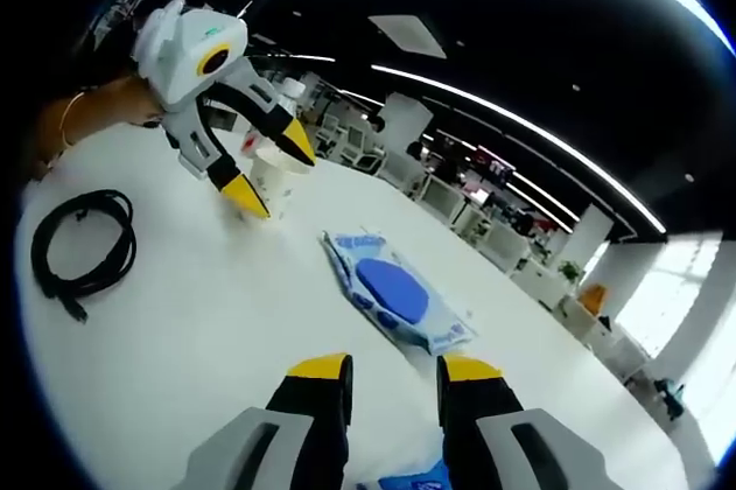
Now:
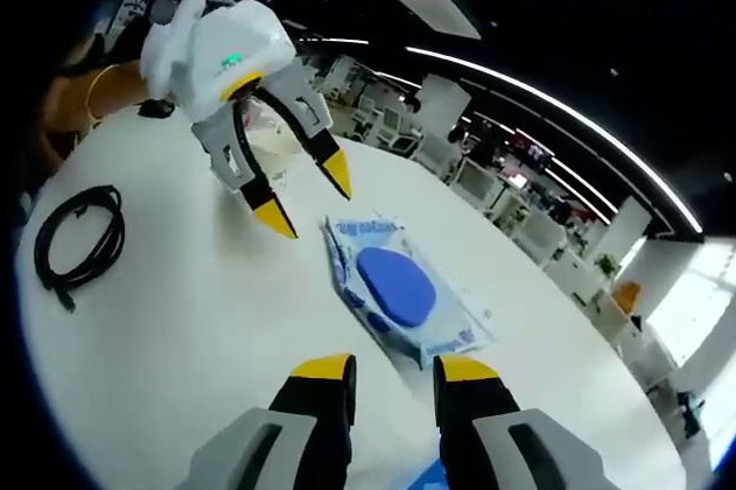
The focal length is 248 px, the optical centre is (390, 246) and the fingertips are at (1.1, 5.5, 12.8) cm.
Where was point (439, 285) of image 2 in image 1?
[428, 289]
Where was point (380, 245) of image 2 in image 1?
[374, 256]
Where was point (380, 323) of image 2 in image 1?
[389, 320]
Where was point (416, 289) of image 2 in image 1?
[412, 292]
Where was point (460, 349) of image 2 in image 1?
[454, 340]
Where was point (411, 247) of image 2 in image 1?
[399, 258]
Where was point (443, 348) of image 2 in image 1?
[442, 338]
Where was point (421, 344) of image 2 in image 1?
[427, 335]
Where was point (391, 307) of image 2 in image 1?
[393, 307]
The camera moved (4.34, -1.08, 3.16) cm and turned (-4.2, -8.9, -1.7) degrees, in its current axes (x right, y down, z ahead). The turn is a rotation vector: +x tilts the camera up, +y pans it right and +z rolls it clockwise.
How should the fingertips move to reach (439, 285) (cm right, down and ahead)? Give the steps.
In image 1: (428, 289)
Lens distortion: small
With the camera's turn undone = (428, 289) rotated by (4.2, 8.9, 1.7) degrees = (467, 273)
Parallax in x = 467 - 439 = 28 px
Pixels from centre = 467 - 390 = 77 px
Depth = (focal length * move right - pixels from centre * move ahead) / parallax = (248 * 4.34 - 77 * 3.16) / 28 = (1076.32 - 243.32) / 28 = 833 / 28 = 29.8 cm
Right of the camera = (x - centre x) * depth / focal length = (439 - 390) * 29.8 / 248 = 5.9 cm
Down from the camera = (y - centre y) * depth / focal length = (285 - 246) * 29.8 / 248 = 4.7 cm
From the fingertips = (right, down, depth) - fingertips = (5.9, 4.7, 29.8) - (1.1, 5.5, 12.8) = (4.8, -0.8, 17.0) cm
Between the fingers? no
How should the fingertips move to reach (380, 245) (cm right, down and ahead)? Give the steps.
In image 1: (374, 256)
Lens distortion: small
With the camera's turn undone = (374, 256) rotated by (4.2, 8.9, 1.7) degrees = (413, 238)
Parallax in x = 413 - 380 = 33 px
Pixels from centre = 413 - 390 = 23 px
Depth = (focal length * move right - pixels from centre * move ahead) / parallax = (248 * 4.34 - 23 * 3.16) / 33 = (1076.32 - 72.68) / 33 = 1003.64 / 33 = 30.4 cm
Right of the camera = (x - centre x) * depth / focal length = (380 - 390) * 30.4 / 248 = -1.2 cm
Down from the camera = (y - centre y) * depth / focal length = (245 - 246) * 30.4 / 248 = -0.1 cm
From the fingertips = (right, down, depth) - fingertips = (-1.2, -0.1, 30.4) - (1.1, 5.5, 12.8) = (-2.3, -5.6, 17.6) cm
Between the fingers? no
